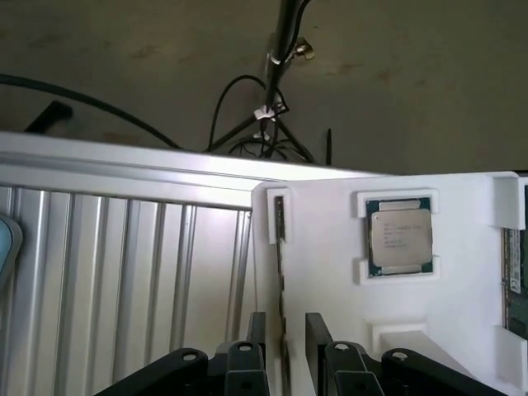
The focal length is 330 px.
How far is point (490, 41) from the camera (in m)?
1.153
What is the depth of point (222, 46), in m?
1.096
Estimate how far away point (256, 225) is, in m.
0.230
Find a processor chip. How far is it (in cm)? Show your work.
Position in the image: (400, 228)
Opposite edges: (399, 199), (401, 273)
Span in pixels = √((401 − 399)² + (273 − 199)²) = 74 px
Real span ≈ 5.1 cm
Distance from the camera = focal length × real span ÷ span in pixels = 330 × 5.1 ÷ 74 = 22.7 cm
